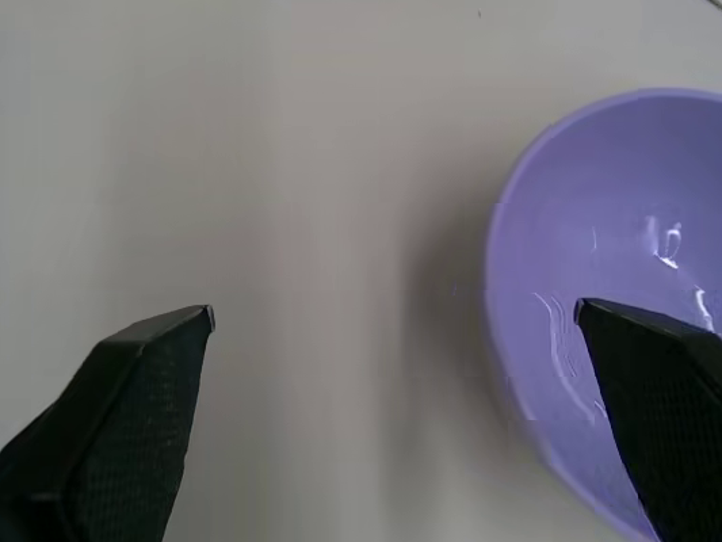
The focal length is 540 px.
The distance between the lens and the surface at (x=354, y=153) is 19.4 cm.
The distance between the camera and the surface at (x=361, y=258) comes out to 18.2 cm.
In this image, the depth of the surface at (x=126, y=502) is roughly 6.5 cm.
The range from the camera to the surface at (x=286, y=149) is 19.4 cm.
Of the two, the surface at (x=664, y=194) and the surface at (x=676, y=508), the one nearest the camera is the surface at (x=676, y=508).
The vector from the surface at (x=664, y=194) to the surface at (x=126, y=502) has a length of 18.7 cm.
